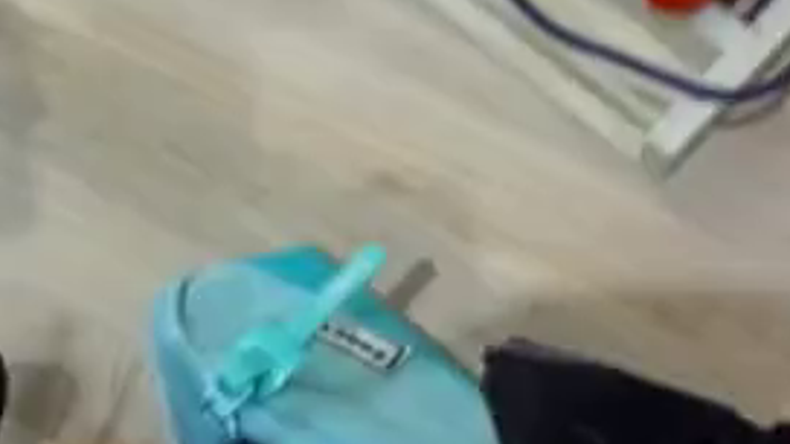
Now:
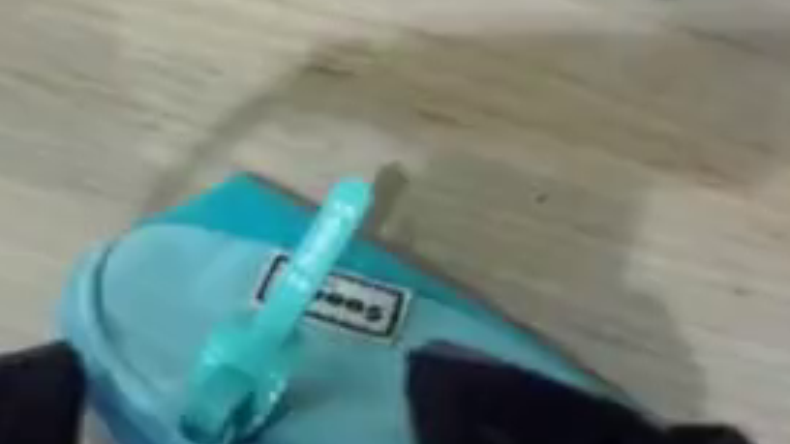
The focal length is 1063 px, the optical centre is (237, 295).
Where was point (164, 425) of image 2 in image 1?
[206, 380]
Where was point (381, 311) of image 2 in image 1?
[385, 355]
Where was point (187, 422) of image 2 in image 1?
[221, 379]
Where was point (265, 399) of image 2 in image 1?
[277, 376]
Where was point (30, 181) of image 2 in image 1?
[154, 221]
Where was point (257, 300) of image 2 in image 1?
[295, 326]
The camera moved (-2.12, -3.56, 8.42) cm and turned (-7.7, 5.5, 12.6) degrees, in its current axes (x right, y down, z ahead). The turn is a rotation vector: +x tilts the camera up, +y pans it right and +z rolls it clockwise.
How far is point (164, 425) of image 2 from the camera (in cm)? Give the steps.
Match in image 1: (206, 380)
Lens distortion: small
Corrected for the turn = (206, 380) rotated by (7.7, -5.5, -12.6) degrees = (108, 254)
Shift in y = 254 - 425 = -171 px
Pixels from centre = 254 - 295 = -41 px
Depth = (focal length * move down - pixels from centre * move ahead) / shift = (1063 * (-3.56) - (-41) * 8.42) / (-171) = (-3784.28 - (-345.22)) / (-171) = -3439.06 / (-171) = 20.1 cm
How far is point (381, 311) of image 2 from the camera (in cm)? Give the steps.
Match in image 1: (385, 355)
Lens distortion: small
Corrected for the turn = (385, 355) rotated by (7.7, -5.5, -12.6) degrees = (277, 191)
Shift in y = 191 - 311 = -120 px
Pixels from centre = 191 - 295 = -104 px
Depth = (focal length * move down - pixels from centre * move ahead) / shift = (1063 * (-3.56) - (-104) * 8.42) / (-120) = (-3784.28 - (-875.68)) / (-120) = -2908.6 / (-120) = 24.2 cm
